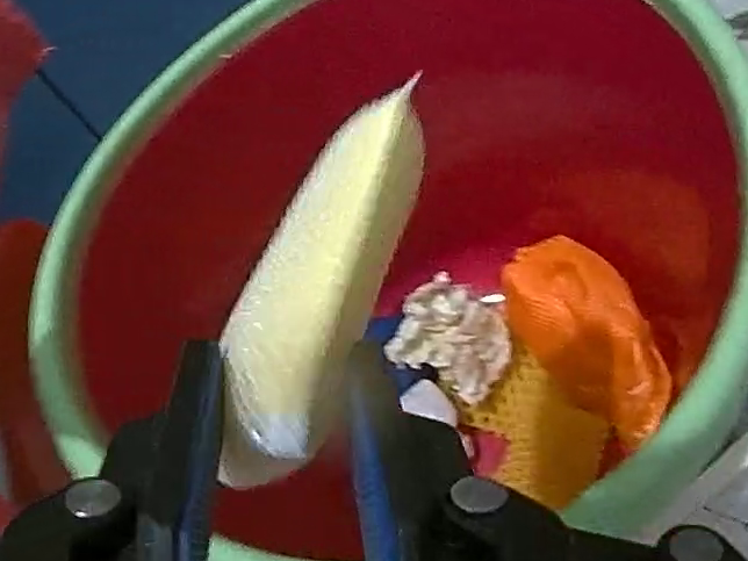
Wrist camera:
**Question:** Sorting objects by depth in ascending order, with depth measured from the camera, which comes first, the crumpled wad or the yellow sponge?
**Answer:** the yellow sponge

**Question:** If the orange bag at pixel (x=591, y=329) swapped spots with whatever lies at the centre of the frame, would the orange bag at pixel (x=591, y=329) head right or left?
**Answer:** left

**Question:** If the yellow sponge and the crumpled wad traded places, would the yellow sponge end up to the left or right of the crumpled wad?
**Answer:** right

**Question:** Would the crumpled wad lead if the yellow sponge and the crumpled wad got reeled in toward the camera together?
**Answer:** no

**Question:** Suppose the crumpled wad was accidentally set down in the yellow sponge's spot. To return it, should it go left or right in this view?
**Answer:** right

